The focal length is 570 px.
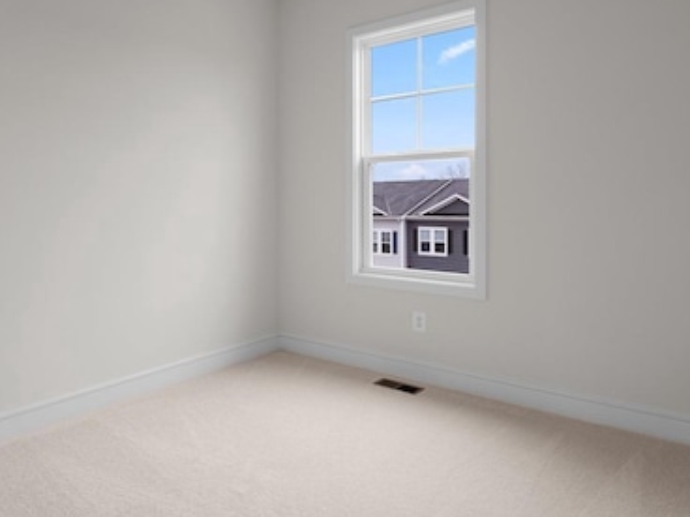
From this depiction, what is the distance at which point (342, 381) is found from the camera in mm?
3686

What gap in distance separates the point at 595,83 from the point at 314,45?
1.91m

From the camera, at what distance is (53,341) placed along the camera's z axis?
285cm

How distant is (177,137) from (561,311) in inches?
96.2

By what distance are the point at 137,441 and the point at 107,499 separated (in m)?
0.52

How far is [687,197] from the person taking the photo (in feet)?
9.20

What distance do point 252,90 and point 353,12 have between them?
90cm

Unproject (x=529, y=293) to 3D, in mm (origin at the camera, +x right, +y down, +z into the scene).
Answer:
(1001, 176, 3291)

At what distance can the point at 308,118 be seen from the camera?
406cm

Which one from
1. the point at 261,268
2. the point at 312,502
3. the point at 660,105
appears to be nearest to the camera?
the point at 312,502

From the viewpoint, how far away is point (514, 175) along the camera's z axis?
3.27 metres

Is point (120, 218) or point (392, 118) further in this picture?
point (392, 118)

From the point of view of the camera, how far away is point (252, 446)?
8.91ft

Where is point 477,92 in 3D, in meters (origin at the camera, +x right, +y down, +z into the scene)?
(0.76, -0.98, 3.33)

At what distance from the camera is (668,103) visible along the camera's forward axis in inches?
110

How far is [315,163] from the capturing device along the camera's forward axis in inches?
160

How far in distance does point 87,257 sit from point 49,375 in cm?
63

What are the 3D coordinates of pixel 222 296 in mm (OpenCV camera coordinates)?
(-859, 257, 3881)

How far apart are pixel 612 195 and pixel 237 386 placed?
235 cm

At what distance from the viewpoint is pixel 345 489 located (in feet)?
7.77

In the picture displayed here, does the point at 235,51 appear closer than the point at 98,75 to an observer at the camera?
No

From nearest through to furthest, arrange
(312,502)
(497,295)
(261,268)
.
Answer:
(312,502) → (497,295) → (261,268)

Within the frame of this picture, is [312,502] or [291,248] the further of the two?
[291,248]
